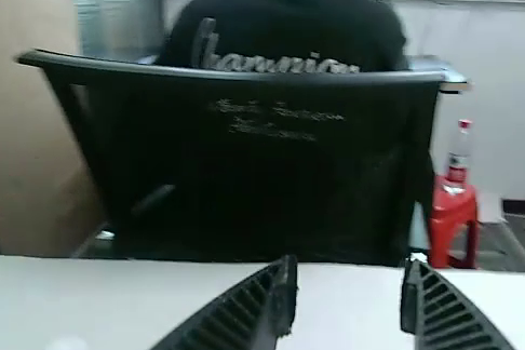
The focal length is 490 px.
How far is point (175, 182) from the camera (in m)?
0.613
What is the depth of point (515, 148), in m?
1.899
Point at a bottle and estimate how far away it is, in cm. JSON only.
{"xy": [457, 163], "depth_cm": 133.8}
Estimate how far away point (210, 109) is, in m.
0.533
